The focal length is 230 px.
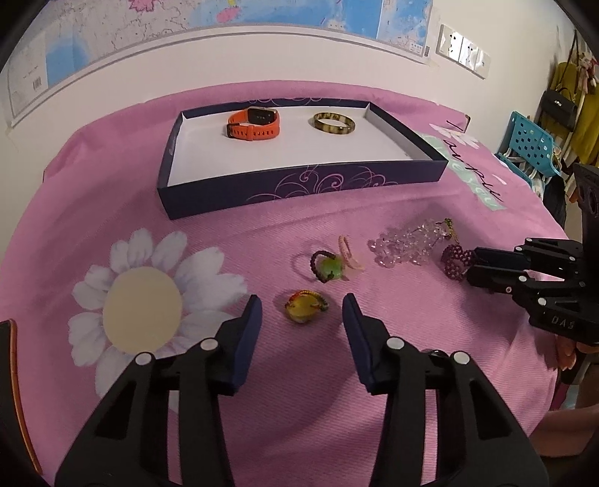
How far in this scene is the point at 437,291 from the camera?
14.6cm

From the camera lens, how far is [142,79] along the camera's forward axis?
0.244m

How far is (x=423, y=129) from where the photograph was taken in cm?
35.8

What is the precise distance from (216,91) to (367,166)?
11.52 inches

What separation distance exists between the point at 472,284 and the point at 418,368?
13.2 cm

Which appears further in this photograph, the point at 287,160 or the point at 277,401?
the point at 287,160

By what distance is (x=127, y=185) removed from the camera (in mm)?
190

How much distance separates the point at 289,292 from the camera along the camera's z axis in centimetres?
13.9

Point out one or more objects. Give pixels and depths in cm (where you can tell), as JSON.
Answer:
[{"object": "dark cord", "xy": [325, 266]}, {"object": "clear crystal bracelet", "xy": [404, 244]}, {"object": "navy box", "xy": [299, 184], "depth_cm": 18.6}, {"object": "orange watch", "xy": [254, 124]}, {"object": "mottled bangle", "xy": [334, 123]}]

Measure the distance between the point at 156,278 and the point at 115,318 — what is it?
0.042m

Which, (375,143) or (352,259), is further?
(375,143)

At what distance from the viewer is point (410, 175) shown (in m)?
0.220

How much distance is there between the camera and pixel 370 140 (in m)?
0.289

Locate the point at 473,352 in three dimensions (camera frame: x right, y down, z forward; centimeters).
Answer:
(12.1, 7.8, 11.4)

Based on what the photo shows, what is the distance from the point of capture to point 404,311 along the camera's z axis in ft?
0.443

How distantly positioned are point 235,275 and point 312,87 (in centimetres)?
37.3

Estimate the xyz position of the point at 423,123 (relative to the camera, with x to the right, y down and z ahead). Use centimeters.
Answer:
(26.5, -25.6, 39.9)

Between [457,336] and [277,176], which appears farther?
[277,176]
